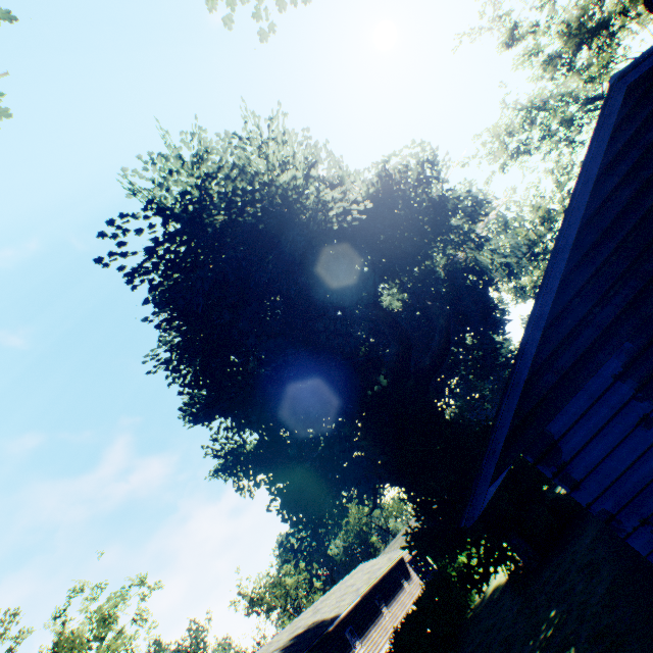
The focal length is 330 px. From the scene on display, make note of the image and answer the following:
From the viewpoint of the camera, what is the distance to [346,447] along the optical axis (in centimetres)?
2030

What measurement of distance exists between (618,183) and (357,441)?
1679cm

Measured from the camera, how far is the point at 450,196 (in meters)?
18.7

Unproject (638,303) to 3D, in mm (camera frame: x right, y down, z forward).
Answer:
(4304, -317, 4508)

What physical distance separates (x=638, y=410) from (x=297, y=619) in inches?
1327

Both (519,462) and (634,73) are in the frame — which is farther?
(519,462)

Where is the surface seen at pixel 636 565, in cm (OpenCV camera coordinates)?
(809, 625, 853)

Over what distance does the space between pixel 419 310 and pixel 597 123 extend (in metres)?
20.2

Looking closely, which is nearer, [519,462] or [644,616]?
[644,616]

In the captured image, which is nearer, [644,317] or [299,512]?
[644,317]

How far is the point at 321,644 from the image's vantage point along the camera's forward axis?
2238 centimetres

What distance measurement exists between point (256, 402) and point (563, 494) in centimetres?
1727

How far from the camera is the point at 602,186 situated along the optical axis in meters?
5.00

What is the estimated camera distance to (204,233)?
1383cm

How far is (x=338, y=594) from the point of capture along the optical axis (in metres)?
29.2

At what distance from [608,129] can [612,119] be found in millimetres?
140

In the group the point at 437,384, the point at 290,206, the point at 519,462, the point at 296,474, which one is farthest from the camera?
the point at 437,384

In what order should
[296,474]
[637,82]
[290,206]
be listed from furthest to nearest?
[296,474]
[290,206]
[637,82]

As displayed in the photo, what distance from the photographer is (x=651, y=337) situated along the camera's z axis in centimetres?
437

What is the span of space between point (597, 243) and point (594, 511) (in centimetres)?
379

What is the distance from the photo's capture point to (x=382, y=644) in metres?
25.0

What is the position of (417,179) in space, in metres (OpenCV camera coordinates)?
(5.17, -8.34, 18.47)

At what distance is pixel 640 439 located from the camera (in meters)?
4.24
